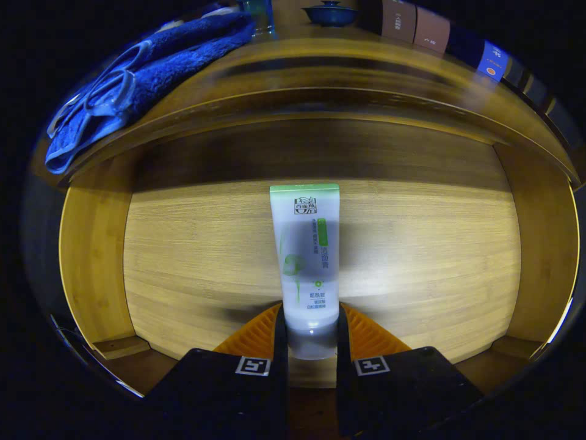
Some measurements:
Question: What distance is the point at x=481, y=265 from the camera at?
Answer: approx. 5.2 in

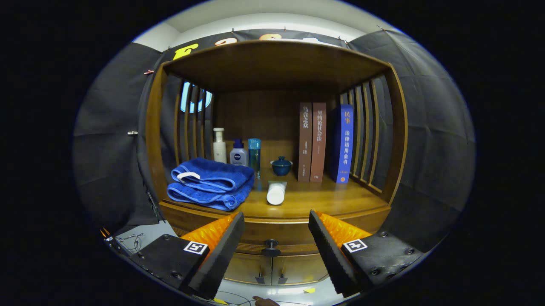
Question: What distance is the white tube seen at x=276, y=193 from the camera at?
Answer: approx. 10.9 in

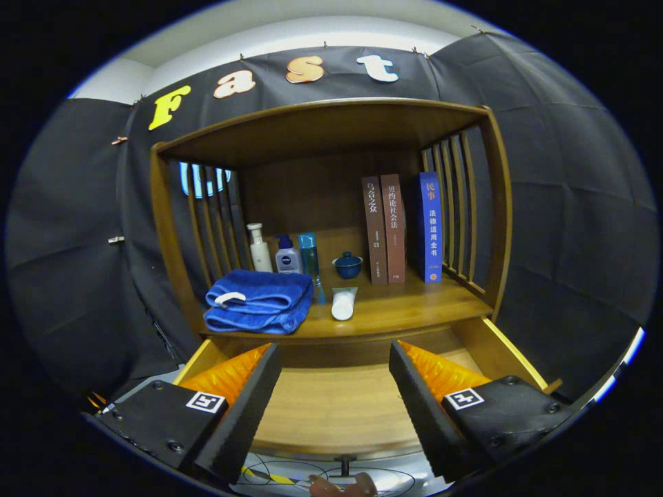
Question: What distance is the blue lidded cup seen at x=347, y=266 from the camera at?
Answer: approx. 20.9 in

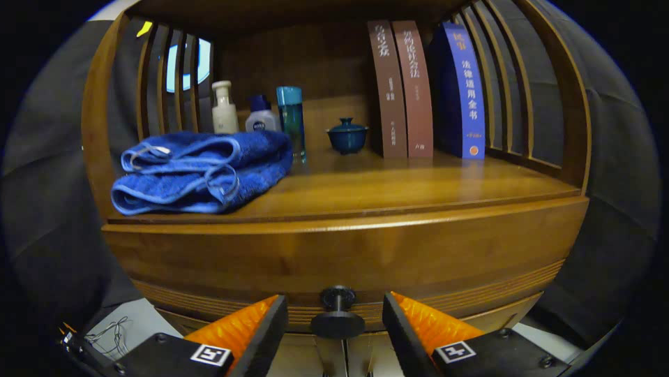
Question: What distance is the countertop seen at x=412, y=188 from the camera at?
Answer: approx. 7.2 in

